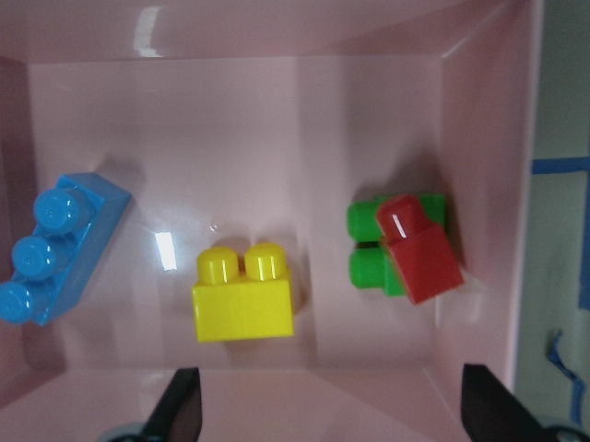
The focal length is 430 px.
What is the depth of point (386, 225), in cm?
24.5
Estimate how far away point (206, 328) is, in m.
0.273
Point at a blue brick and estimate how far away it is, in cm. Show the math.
Pixel: (78, 214)
Endpoints: (20, 322), (96, 174)
Apparent span = √((96 - 20)² + (322 - 174)²) = 166 px
Real span ≈ 10.1 cm
Distance = focal length × real span / apparent span = 430 × 10.1 / 166 = 26.2 cm
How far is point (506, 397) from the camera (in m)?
0.120
